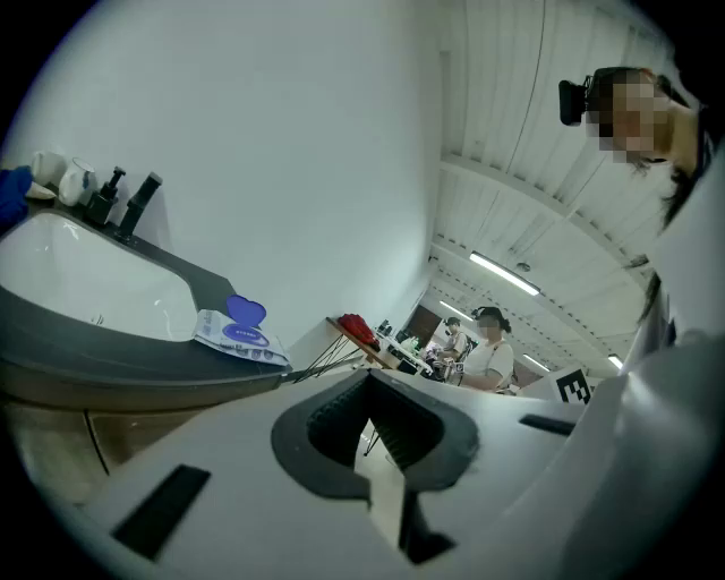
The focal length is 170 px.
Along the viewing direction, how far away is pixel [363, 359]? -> 318.2 centimetres.
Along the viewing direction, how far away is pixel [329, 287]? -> 122.5 centimetres.
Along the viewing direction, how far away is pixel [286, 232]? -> 71.2 centimetres.
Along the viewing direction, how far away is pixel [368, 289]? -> 185.8 centimetres.
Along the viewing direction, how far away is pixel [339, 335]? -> 181.6 centimetres.
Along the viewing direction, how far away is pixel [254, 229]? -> 58.0 centimetres.
